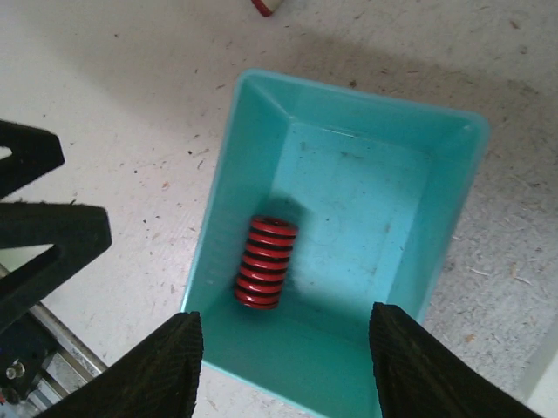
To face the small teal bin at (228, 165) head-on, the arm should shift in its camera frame up.
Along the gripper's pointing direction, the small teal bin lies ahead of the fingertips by 3.4 inches.
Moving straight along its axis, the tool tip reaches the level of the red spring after 3.7 inches.
